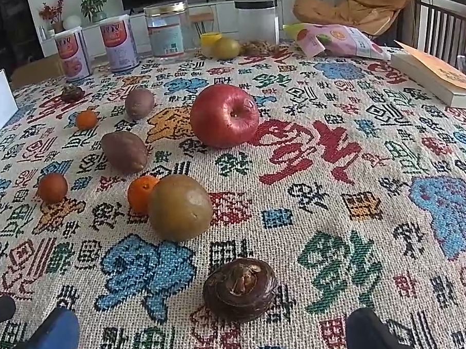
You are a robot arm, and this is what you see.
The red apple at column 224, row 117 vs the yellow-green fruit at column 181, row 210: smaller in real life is the yellow-green fruit.
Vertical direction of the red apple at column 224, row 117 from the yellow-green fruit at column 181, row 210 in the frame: up
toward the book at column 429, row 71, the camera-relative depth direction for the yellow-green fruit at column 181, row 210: farther
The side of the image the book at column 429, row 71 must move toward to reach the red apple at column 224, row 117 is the left.
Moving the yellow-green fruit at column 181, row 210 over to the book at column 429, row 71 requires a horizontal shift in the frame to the right.
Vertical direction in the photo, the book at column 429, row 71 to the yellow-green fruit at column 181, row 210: down.
